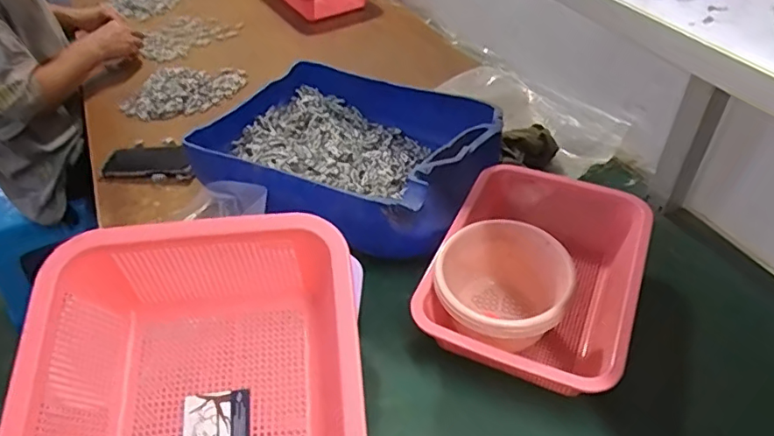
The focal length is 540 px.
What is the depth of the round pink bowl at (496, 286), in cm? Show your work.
Edge pixels: (433, 285), (575, 285)
Real size: about 16.5 cm
Size in the image = 575 - 433 = 142 px
Distance = focal length * real size / size in the image = 540 * 16.5 / 142 = 62.7 cm
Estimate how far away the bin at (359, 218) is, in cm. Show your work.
Edge pixels: (185, 137), (464, 201)
Real size: about 43.2 cm
Size in the image = sqrt((464 - 185)^2 + (201 - 137)^2) = 286 px
Distance = focal length * real size / size in the image = 540 * 43.2 / 286 = 81.6 cm
